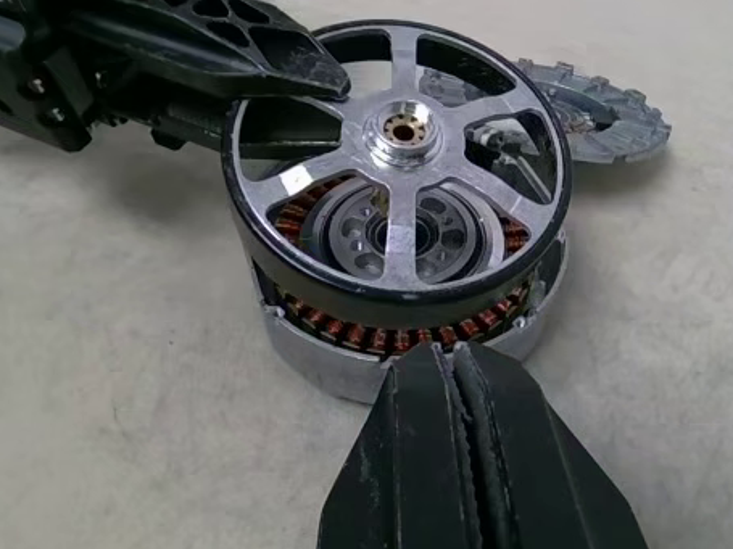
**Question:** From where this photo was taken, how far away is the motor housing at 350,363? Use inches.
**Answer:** 5.9 inches.

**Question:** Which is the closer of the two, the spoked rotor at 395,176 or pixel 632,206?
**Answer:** The spoked rotor at 395,176.

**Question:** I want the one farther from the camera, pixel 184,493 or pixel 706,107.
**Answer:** Pixel 706,107.

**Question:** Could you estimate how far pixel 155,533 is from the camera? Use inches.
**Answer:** 5.7 inches.

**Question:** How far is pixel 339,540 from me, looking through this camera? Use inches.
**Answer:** 2.4 inches.

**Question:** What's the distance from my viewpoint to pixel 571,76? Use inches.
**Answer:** 8.8 inches.

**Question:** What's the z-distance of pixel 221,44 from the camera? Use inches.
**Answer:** 5.3 inches.

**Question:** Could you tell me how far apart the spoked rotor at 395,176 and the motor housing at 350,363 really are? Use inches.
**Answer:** 1.8 inches.

